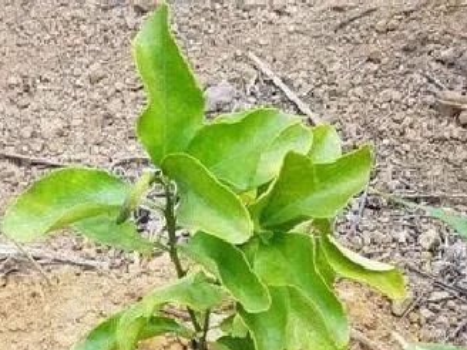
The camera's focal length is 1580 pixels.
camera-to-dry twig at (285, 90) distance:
1.59 metres.
